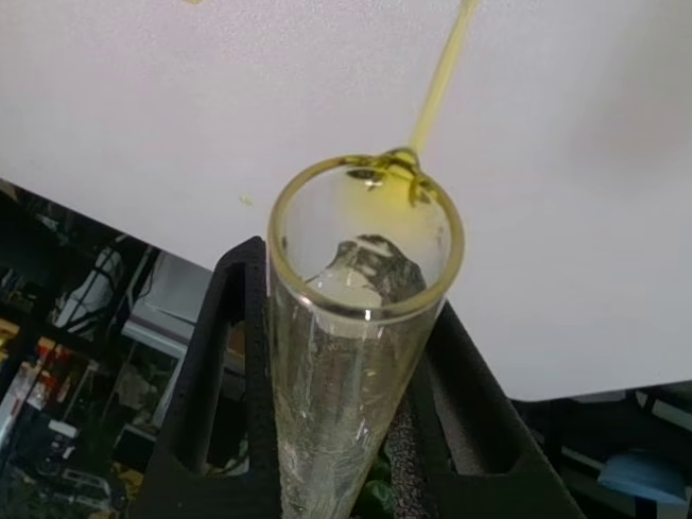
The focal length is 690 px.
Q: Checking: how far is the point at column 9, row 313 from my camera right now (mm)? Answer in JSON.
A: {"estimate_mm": 1895}
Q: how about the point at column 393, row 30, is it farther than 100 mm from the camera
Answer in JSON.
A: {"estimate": true}
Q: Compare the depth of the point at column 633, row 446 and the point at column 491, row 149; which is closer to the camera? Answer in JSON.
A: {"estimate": "point at column 491, row 149"}
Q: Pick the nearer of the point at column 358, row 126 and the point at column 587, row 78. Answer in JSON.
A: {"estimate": "point at column 587, row 78"}
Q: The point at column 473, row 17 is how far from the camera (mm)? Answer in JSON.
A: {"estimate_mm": 175}
